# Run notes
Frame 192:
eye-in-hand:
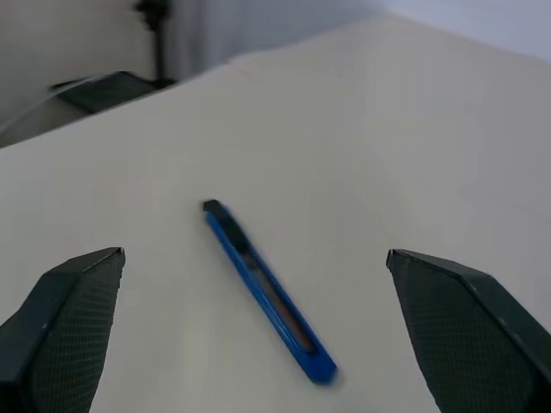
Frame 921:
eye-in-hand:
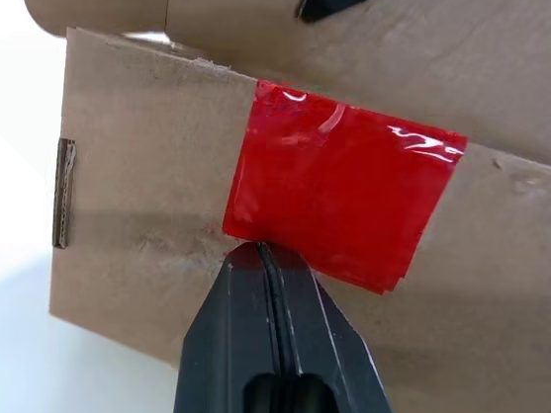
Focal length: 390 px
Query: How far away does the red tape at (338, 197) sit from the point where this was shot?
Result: 8.8 centimeters
